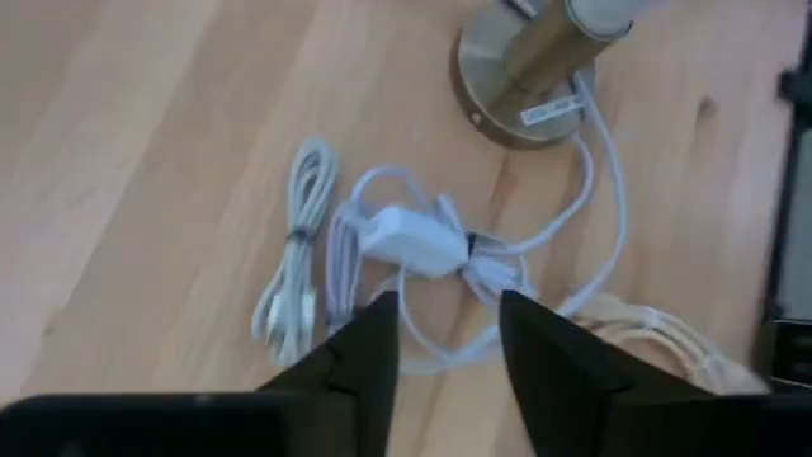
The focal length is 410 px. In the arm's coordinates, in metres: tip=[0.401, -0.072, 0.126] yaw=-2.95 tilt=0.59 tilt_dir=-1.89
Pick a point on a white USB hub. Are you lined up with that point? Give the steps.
White USB hub: pixel (418, 239)
Going straight down, the gripper lands at: (357, 301)
Gap right in the image ≈ 0.018 m
Gap up in the image ≈ 0.029 m
Image right, in the arm's axes = (cos(yaw), sin(yaw)) = (cos(-2.95), sin(-2.95)) = (-0.982, -0.190)
Image up, in the arm's axes = (-sin(yaw), cos(yaw)) = (0.190, -0.982)
Move = gap right × image right + gap up × image up = 0.018 × (-0.982, -0.190) + 0.029 × (0.190, -0.982) = (-0.012, -0.032) m
Target = tip + move = (0.401, -0.072) + (-0.012, -0.032) = (0.389, -0.104) m
Distance to move = √((-0.012)² + (-0.032)²) = 0.034 m
Lined up (within 0.02 m)? 0.034 ≥ 0.02, so no
